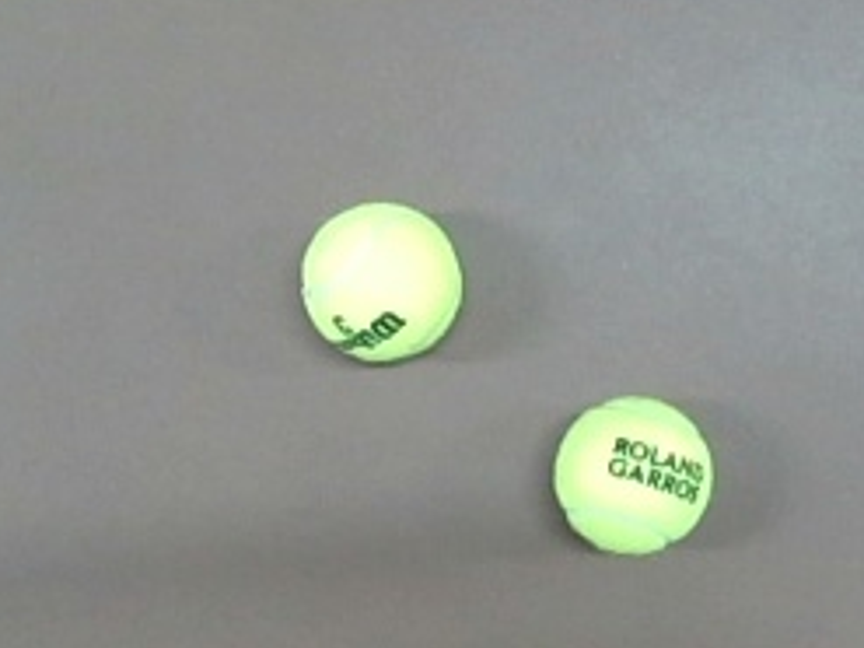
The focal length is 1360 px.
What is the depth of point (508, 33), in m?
0.604
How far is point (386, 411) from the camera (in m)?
0.631
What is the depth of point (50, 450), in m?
0.642
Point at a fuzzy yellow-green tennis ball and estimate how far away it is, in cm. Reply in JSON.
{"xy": [379, 271], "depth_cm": 56.5}
